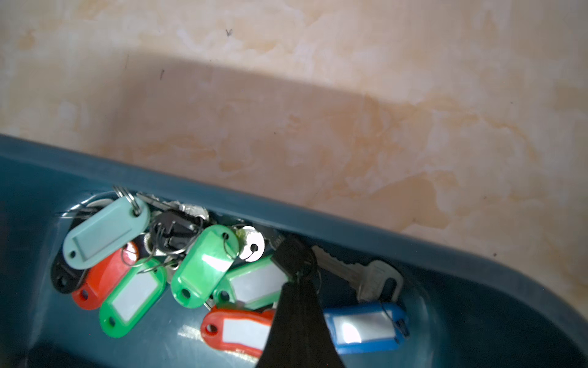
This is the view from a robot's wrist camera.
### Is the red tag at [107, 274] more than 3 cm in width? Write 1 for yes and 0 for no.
0

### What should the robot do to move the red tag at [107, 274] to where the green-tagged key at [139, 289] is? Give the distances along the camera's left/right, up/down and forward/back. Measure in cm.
right by 2 cm, down by 1 cm, back by 0 cm

